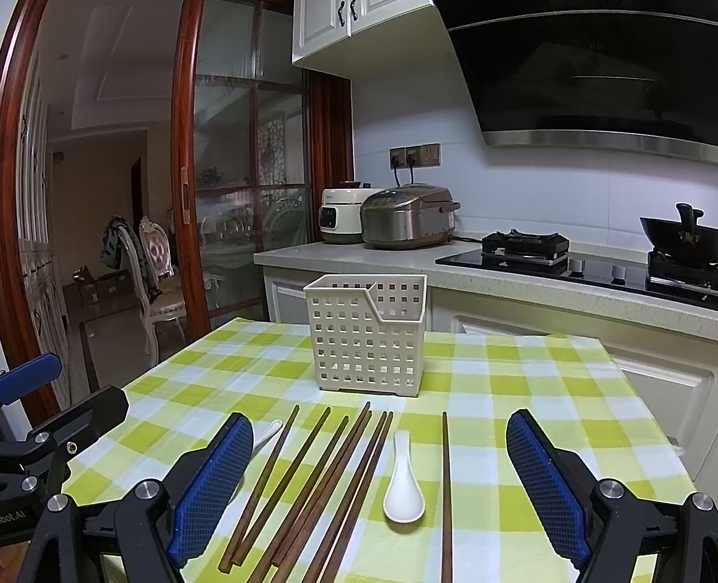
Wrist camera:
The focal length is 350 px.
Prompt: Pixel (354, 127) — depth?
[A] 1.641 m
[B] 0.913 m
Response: A

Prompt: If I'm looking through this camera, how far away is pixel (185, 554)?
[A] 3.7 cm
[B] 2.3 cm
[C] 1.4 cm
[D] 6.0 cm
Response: D

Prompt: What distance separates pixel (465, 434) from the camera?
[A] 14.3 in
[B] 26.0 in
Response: A

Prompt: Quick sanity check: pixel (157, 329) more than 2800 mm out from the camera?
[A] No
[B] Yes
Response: A

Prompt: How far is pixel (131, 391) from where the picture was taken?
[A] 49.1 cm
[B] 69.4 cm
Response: A

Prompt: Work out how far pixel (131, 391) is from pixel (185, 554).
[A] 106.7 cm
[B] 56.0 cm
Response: B

